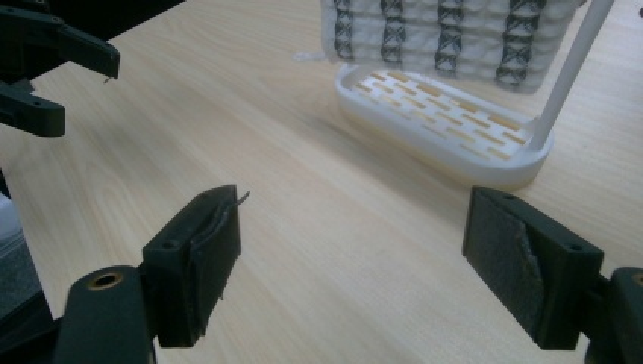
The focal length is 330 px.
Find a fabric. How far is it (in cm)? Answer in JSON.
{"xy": [487, 41], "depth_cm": 16.5}
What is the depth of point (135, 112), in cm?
34.3
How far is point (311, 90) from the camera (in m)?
0.313
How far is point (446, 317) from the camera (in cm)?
17.2
